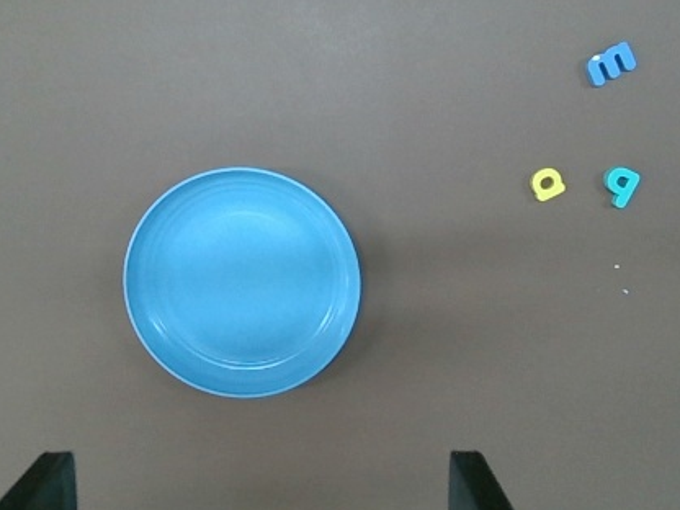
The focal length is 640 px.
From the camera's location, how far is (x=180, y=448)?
578mm

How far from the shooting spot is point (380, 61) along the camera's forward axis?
20.21 inches

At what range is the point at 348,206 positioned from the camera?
0.54m

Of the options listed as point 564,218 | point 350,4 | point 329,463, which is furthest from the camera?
point 329,463

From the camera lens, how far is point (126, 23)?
500 mm

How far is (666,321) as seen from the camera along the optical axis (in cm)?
56.8

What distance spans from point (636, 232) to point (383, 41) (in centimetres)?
26.9

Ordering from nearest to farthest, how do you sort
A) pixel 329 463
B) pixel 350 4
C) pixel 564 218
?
pixel 350 4, pixel 564 218, pixel 329 463

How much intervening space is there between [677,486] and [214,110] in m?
0.53

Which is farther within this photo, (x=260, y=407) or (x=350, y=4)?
(x=260, y=407)

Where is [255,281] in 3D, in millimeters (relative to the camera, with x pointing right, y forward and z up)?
(-73, 543, -23)

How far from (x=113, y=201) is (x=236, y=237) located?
0.360ft

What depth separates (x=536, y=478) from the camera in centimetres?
59.4

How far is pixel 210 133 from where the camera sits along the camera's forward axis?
0.52m

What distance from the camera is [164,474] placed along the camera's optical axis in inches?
22.95

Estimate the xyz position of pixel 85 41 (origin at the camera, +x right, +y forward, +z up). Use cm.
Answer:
(-20.9, 50.1, 17.6)

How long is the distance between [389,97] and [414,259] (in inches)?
5.44

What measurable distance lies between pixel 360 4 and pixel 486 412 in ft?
1.21

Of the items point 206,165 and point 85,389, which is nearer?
point 206,165

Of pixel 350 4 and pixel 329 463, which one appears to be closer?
pixel 350 4

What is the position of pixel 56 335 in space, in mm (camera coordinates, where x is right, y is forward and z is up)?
(-253, 552, -72)

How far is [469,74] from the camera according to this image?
1.699ft

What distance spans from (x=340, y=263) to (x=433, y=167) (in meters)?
0.11
